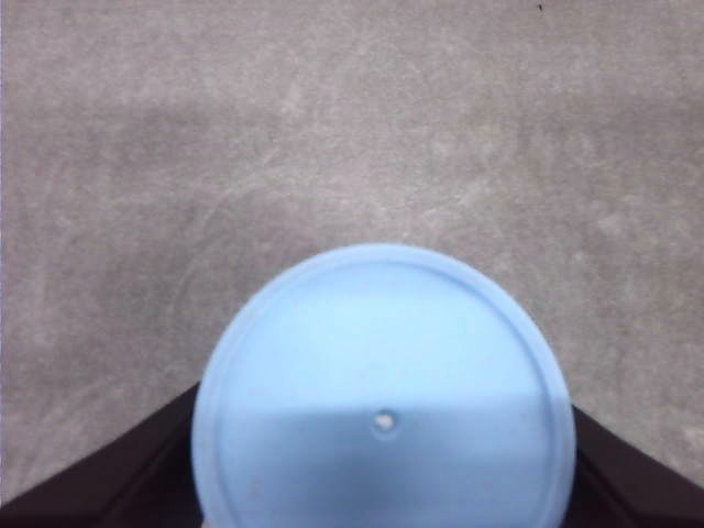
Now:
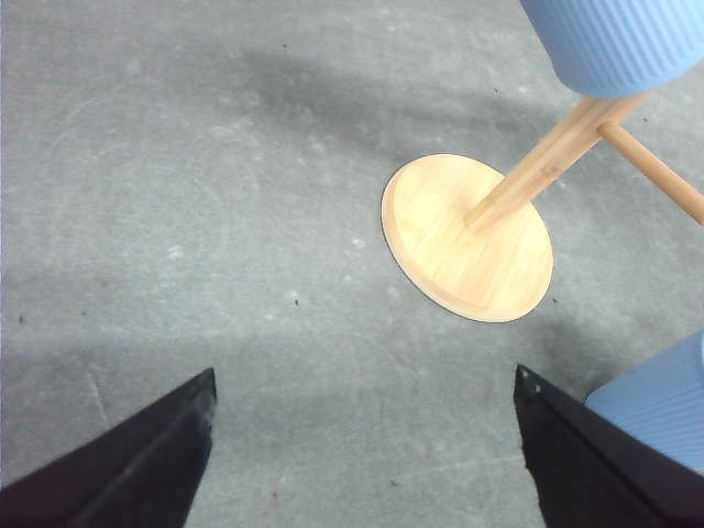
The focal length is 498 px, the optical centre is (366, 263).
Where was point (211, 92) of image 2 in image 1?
[420, 132]
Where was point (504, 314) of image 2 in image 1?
out of view
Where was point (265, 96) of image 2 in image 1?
[511, 121]
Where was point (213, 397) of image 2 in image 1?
on the gripper
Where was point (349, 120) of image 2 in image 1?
[665, 147]
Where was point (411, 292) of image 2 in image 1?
out of view
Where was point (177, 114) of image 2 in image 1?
[367, 190]
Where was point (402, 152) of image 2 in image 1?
out of view
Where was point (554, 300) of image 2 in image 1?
out of view
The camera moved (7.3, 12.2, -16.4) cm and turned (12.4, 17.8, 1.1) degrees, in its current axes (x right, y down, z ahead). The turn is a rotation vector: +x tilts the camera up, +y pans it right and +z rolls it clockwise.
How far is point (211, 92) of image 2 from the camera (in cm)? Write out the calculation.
In image 1: (420, 132)
Lens distortion: small
Corrected for the turn = (420, 132) rotated by (-12.4, -17.8, -1.1) degrees = (262, 243)
Disparity in y = 243 - 92 = 151 px
Pixels from centre = 243 - 263 = -20 px
Depth = (focal length * move down - pixels from centre * move ahead) / disparity = (498 * 12.2 - (-20) * (-16.4)) / 151 = (6075.6 - 328) / 151 = 5747.6 / 151 = 38.1 cm
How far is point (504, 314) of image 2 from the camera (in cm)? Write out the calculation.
In image 1: out of view, so can't triangulate
Estimated depth ≈ 37.2 cm
